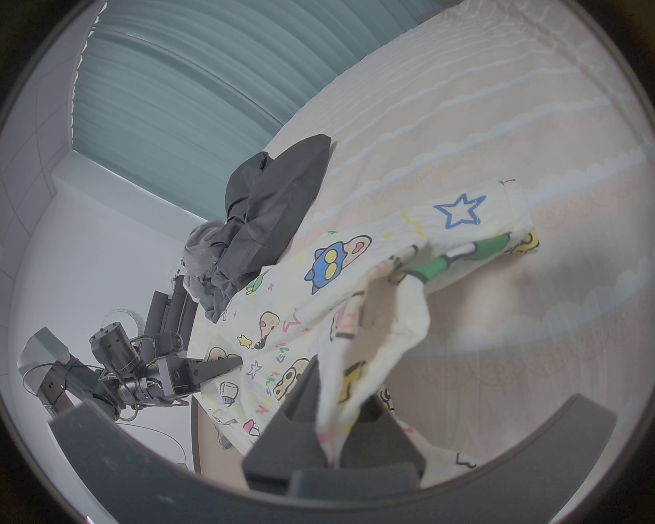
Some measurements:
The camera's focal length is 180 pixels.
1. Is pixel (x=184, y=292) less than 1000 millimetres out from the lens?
No.
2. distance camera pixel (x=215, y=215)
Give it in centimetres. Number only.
205
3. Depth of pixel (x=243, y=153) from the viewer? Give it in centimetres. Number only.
138
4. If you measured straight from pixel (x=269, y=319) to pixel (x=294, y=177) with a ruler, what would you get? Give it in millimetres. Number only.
234
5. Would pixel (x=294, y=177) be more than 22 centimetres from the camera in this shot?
Yes.
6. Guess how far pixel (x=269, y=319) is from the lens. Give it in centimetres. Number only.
17
